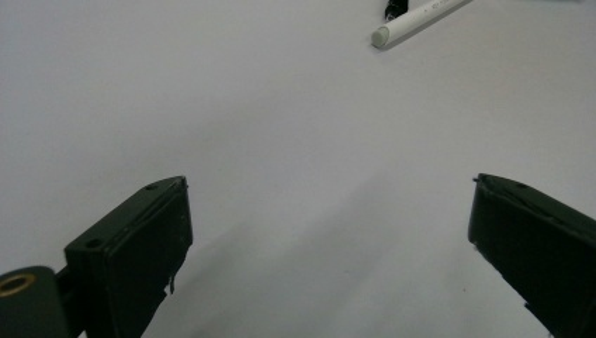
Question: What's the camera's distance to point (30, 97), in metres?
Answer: 0.153 metres.

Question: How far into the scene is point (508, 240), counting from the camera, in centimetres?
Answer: 7.5 centimetres.

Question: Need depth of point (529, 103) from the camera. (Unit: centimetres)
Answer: 19.5 centimetres.

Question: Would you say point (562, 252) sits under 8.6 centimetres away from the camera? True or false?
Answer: True.

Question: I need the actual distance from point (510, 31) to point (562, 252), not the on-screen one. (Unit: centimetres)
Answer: 24.8 centimetres.

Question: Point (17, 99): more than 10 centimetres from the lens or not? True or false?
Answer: True.

